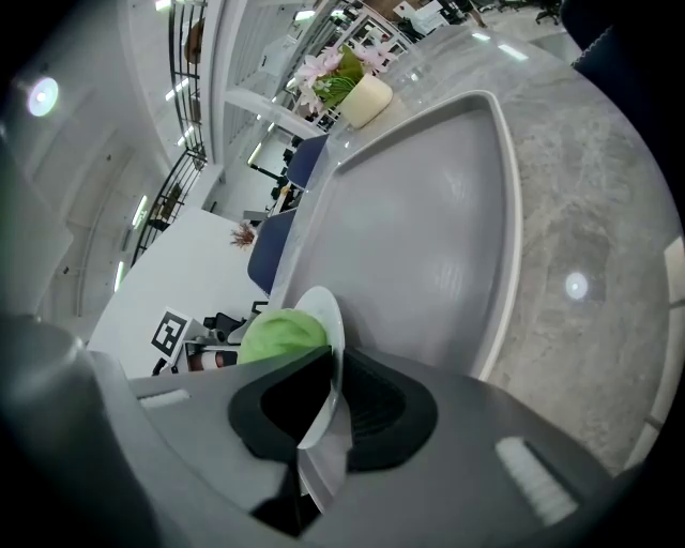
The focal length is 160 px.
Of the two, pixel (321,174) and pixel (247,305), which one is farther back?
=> Pixel (247,305)
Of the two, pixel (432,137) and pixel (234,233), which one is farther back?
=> Pixel (234,233)
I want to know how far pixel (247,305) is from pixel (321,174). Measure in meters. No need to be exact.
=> About 2.8 m
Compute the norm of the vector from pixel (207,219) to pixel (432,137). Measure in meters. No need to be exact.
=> About 3.3 m
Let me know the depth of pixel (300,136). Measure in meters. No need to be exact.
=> About 2.3 m
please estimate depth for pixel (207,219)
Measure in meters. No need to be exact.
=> About 2.3 m
